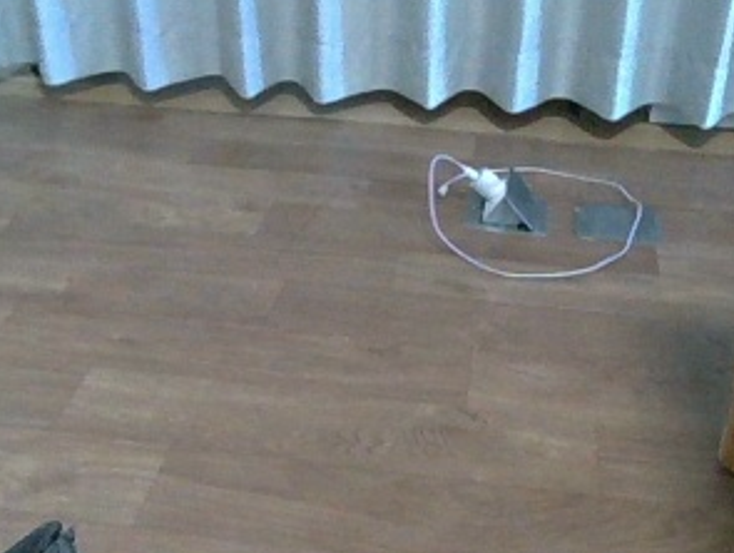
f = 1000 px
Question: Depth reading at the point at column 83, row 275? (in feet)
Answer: 4.3 feet, roughly.

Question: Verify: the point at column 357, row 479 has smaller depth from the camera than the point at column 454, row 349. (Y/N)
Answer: Y

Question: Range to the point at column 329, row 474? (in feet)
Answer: That's 3.2 feet.

